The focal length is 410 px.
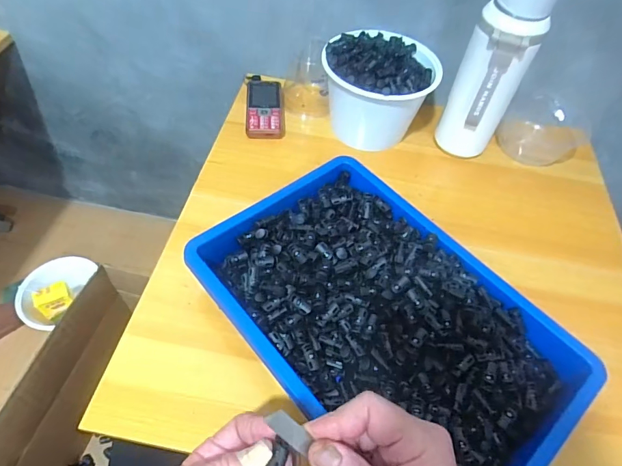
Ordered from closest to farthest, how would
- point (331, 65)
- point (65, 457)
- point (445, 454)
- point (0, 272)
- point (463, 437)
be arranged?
point (445, 454), point (463, 437), point (331, 65), point (65, 457), point (0, 272)

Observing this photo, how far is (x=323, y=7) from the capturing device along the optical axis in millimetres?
633

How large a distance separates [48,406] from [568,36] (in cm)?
99.6

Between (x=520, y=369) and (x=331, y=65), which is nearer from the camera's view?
(x=520, y=369)

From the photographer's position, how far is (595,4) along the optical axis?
568mm

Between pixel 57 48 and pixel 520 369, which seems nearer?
pixel 520 369

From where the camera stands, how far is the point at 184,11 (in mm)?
663

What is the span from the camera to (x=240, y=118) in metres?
0.66

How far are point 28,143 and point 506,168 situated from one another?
1073 mm

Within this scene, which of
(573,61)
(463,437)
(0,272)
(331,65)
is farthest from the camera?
(0,272)

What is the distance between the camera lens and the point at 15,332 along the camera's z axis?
939mm

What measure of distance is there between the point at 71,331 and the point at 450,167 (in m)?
0.69

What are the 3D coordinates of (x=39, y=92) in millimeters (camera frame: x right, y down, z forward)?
(-577, -299, 874)

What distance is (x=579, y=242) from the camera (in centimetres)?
59.6

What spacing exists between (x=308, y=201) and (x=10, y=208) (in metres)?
1.07

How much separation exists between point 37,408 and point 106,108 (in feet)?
1.94

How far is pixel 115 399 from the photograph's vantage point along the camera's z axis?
0.40m

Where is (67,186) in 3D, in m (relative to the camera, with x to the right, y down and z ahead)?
(-0.675, -0.130, 1.136)

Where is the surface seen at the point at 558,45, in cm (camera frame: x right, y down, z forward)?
(37.5, -28.4, 62.1)

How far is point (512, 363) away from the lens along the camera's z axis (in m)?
0.40

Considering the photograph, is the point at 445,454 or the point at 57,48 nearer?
the point at 445,454

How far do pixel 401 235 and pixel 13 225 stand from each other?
3.719 feet

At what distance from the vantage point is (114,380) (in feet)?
1.32
